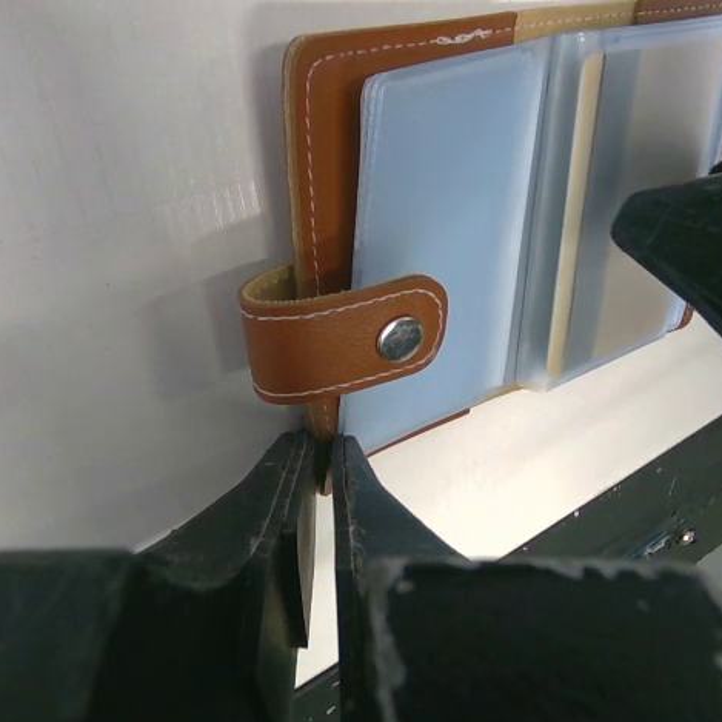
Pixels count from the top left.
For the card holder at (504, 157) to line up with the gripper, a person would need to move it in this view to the left.
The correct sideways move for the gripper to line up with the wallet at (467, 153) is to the right.
